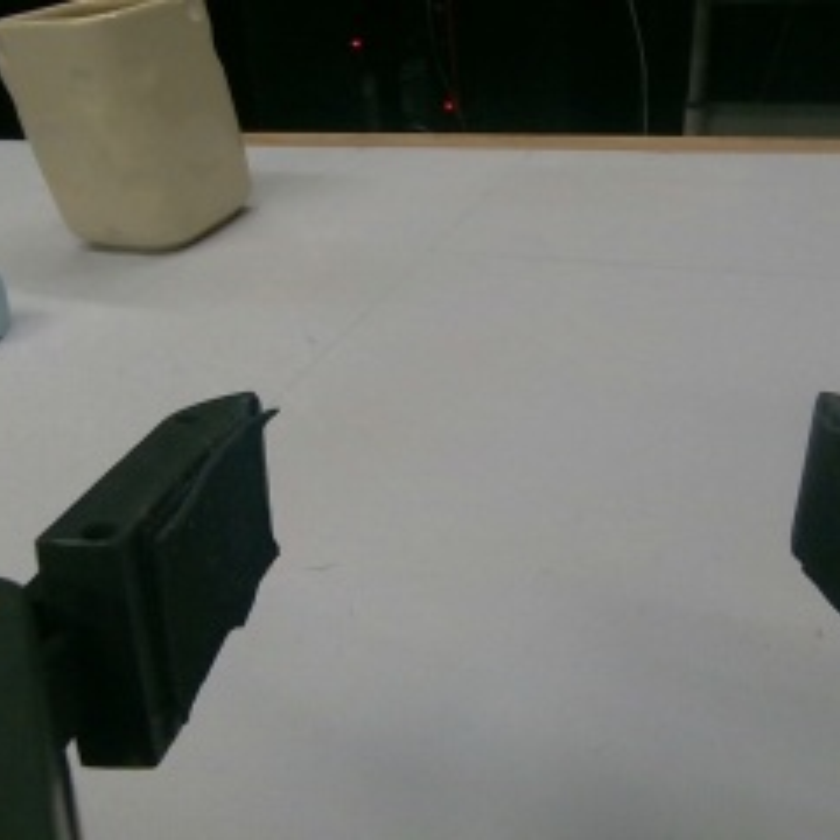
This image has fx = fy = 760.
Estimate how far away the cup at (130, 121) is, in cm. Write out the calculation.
Real span ≈ 9.5 cm
Edge pixels: (33, 148), (229, 94)
Span in the image = sqrt((229 - 33)^2 + (148 - 94)^2) = 203 px
Depth = focal length * real span / span in the image = 760 * 9.5 / 203 = 35.6 cm
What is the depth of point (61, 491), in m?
0.229
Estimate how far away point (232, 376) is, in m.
0.275
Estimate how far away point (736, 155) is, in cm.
41.0
